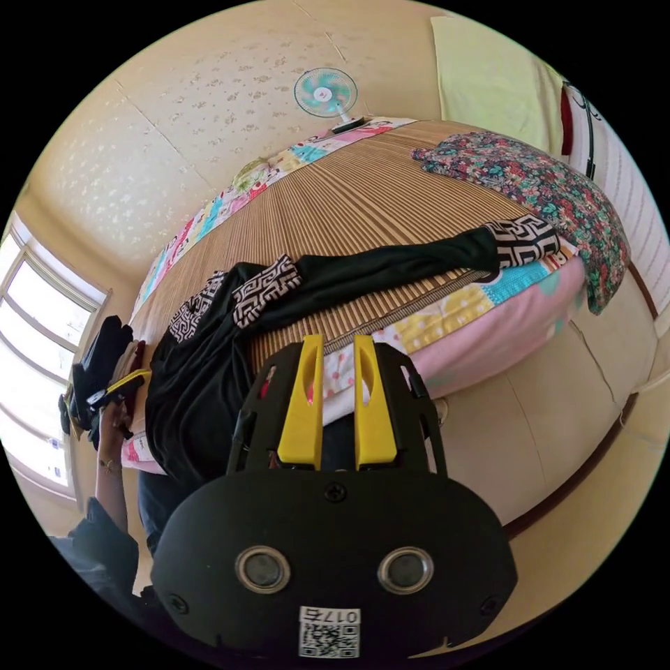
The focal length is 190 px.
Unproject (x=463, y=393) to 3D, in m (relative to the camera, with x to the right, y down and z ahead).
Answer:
(0.575, 0.234, 0.758)

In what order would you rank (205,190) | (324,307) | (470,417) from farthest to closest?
(205,190), (470,417), (324,307)

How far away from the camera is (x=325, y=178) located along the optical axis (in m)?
0.53

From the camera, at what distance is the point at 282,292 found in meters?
0.30

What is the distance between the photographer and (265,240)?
474 mm

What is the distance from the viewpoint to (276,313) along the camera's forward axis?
0.30m

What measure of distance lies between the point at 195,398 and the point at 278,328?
0.23m

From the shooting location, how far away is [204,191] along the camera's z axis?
44.89 inches

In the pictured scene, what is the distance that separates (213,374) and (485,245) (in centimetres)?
47.9

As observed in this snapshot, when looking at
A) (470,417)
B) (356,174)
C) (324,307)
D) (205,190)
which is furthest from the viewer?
(205,190)

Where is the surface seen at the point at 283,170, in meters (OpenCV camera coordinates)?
(-0.281, -0.912, 0.791)

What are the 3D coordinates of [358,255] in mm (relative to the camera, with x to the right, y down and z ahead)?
(36, -135, 291)

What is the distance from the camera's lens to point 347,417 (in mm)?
246

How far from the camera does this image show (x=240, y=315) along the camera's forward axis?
0.31 metres

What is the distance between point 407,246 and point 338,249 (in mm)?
137

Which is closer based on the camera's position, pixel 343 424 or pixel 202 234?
pixel 343 424

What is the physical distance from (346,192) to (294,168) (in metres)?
0.60

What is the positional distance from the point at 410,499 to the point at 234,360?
0.31 meters

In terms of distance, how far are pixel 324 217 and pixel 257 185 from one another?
85.8cm

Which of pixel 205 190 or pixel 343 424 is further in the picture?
pixel 205 190

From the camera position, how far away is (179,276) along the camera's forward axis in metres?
0.71

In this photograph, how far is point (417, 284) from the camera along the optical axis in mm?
249

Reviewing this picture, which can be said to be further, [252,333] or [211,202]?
[211,202]
